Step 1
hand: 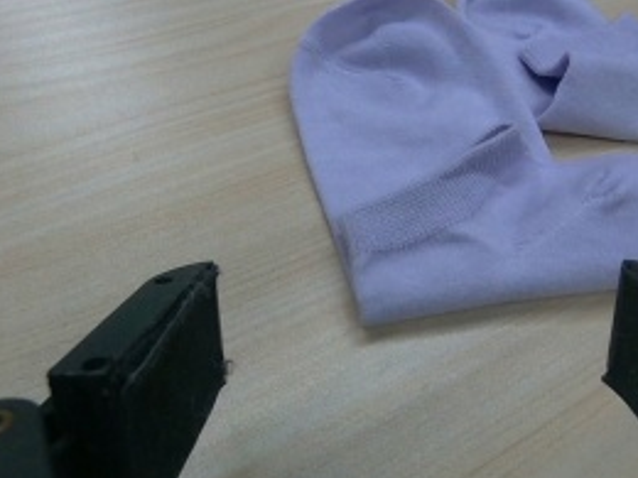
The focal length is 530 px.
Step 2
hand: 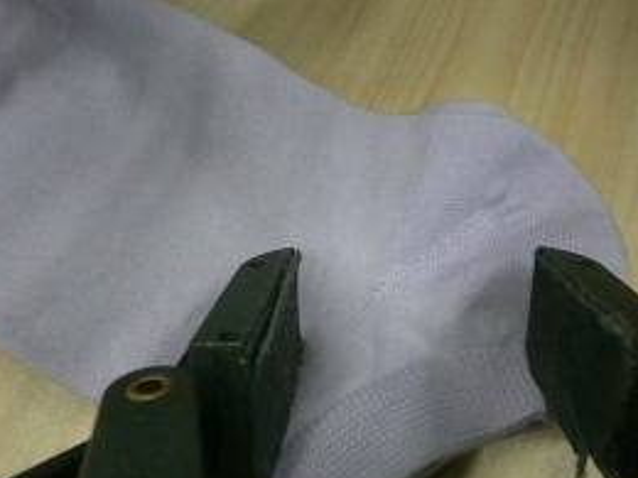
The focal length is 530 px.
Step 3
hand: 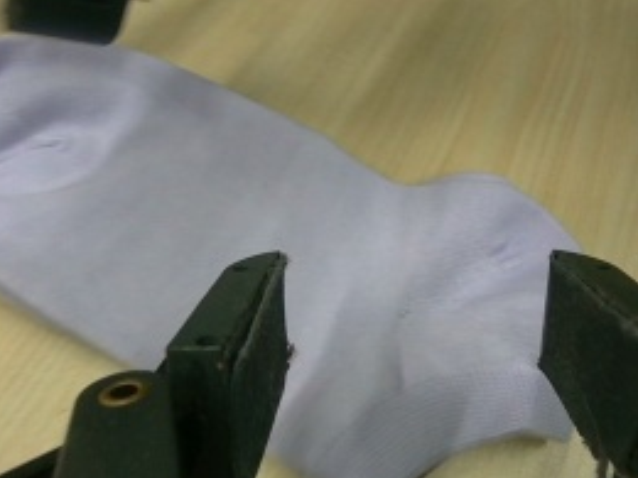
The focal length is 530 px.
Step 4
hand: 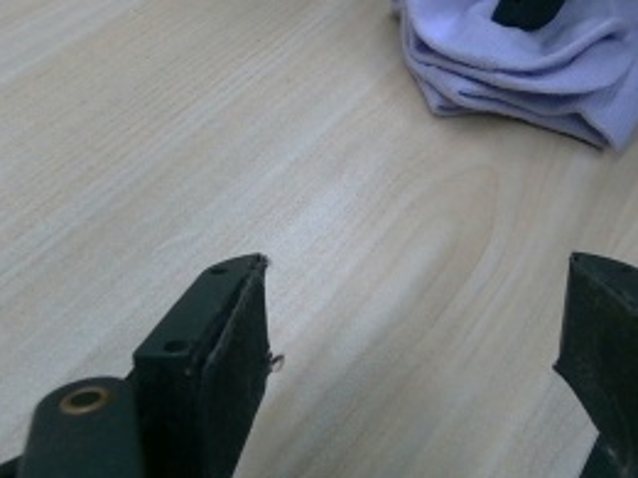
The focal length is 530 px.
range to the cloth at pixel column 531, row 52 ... 16 cm
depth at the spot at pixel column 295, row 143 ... 16 cm
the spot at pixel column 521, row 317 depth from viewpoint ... 14 cm
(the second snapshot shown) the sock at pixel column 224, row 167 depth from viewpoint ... 11 cm
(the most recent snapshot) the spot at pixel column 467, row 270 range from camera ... 15 cm
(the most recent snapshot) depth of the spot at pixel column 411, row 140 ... 17 cm
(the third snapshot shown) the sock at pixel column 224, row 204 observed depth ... 16 cm
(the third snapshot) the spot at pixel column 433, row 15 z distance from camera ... 21 cm
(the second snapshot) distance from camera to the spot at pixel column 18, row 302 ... 9 cm
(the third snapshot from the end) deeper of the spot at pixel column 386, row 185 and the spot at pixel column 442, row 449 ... The spot at pixel column 386, row 185
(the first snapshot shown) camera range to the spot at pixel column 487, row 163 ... 16 cm
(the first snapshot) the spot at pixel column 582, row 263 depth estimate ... 14 cm
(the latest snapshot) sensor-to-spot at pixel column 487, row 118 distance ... 18 cm
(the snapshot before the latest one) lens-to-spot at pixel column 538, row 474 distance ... 13 cm
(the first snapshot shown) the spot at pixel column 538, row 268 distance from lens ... 14 cm
